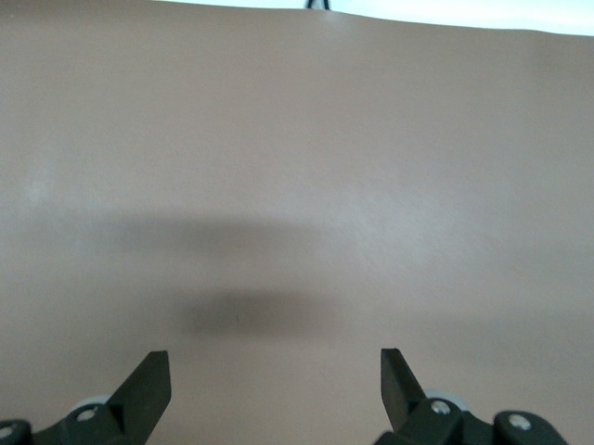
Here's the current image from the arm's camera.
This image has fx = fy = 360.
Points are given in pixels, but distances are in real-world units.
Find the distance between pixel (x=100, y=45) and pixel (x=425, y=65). about 297 mm
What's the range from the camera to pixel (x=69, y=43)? about 326 mm
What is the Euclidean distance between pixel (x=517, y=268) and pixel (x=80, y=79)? about 431 mm
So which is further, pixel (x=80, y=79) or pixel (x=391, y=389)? pixel (x=80, y=79)
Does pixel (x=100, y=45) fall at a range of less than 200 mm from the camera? no
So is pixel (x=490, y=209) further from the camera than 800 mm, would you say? no
